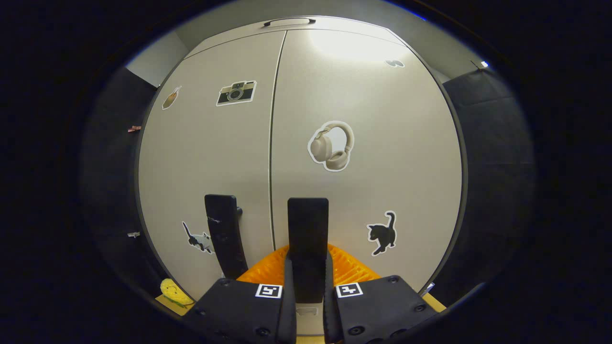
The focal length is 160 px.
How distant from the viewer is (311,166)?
13.9 centimetres

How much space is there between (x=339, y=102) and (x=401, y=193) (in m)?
0.125

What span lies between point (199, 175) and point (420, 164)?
0.247 meters

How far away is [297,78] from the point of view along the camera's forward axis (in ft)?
0.463

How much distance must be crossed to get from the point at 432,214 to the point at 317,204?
155 mm

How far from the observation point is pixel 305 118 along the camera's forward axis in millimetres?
140

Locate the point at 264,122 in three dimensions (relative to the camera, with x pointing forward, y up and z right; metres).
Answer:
(0.140, 0.060, -0.043)

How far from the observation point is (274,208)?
0.138 m

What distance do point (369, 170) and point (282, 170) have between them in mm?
83

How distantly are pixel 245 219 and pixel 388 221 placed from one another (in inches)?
5.75

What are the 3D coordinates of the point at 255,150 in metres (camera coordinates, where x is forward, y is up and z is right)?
(0.139, 0.027, -0.050)

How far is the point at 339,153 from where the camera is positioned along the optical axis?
139 millimetres

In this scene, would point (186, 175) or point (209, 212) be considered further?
point (186, 175)

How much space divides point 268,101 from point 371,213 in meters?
0.168

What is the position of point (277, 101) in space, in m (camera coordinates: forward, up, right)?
(0.140, 0.088, -0.031)

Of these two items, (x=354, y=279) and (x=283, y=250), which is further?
(x=283, y=250)

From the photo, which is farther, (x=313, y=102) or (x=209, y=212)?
(x=313, y=102)

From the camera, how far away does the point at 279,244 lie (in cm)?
13.7

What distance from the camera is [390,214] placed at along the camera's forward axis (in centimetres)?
13.7

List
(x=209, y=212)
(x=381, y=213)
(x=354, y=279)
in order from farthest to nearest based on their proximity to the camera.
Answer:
(x=381, y=213), (x=209, y=212), (x=354, y=279)

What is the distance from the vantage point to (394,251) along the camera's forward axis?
0.445 feet

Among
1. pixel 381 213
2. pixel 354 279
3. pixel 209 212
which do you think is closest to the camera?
pixel 354 279

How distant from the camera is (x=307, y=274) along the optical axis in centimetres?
9.2
